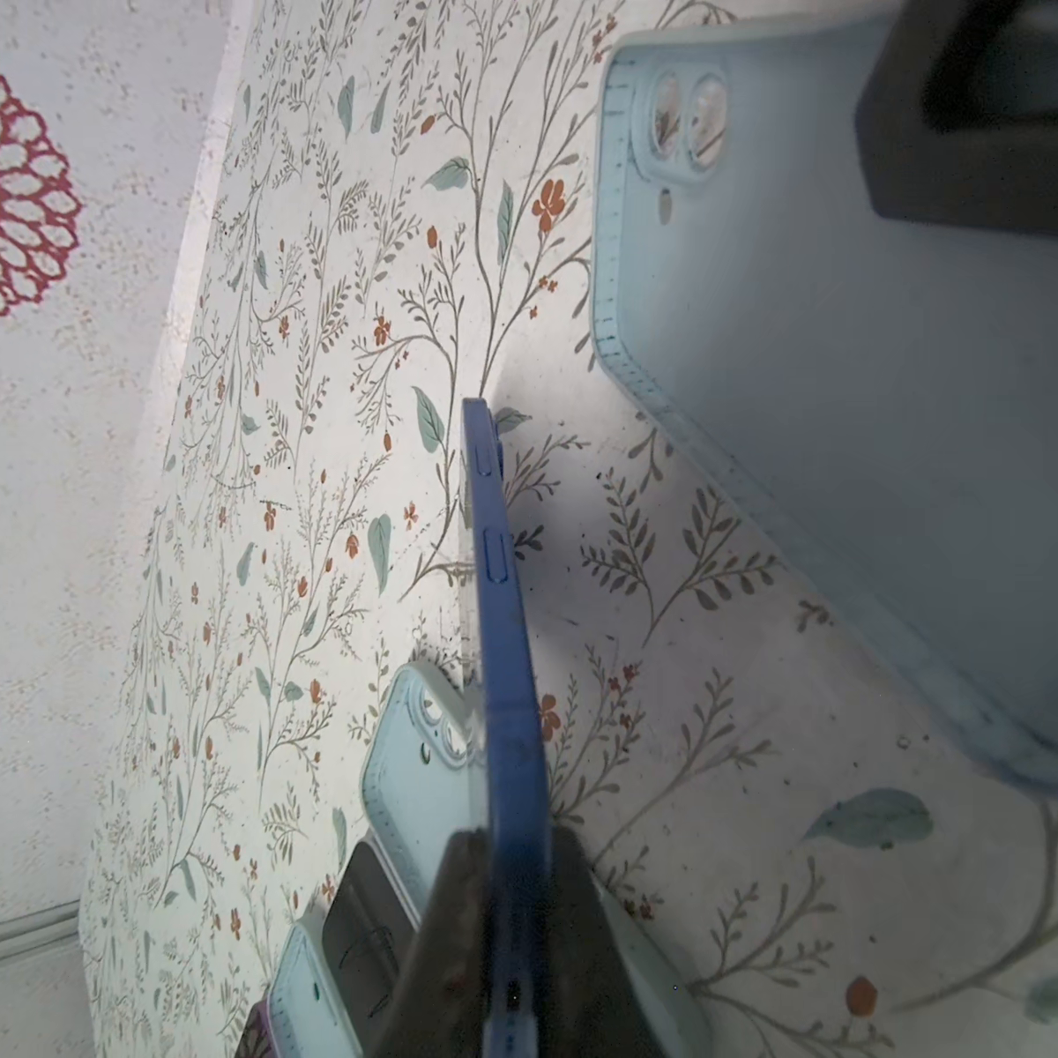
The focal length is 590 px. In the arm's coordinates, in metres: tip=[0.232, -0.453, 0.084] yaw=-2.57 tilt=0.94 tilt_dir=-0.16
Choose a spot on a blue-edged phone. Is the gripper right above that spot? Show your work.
Blue-edged phone: at (513, 670)
Going straight down, the gripper lands at: (728, 763)
Error right in the picture ≈ 0.005 m, after correcting for the viewing angle (in raw pixels, the point is left of the landing spot)
Error up in the picture ≈ 0.029 m
Picture right, in the arm's axes = (cos(yaw), sin(yaw)) = (cos(-2.57), sin(-2.57)) = (-0.841, -0.541)
Picture up, in the arm's axes = (-sin(yaw), cos(yaw)) = (0.541, -0.841)
Move = error right * picture right + error up * picture up = 0.005 * (-0.841, -0.541) + 0.029 * (0.541, -0.841) = (0.011, -0.027) m
Target = tip + move = (0.232, -0.453) + (0.011, -0.027) = (0.243, -0.480) m
Length of the move = sqrt(0.011^2 + (-0.027)^2) = 0.029 m
Lined up (within 0.02 m)? 0.029 >= 0.02, so no
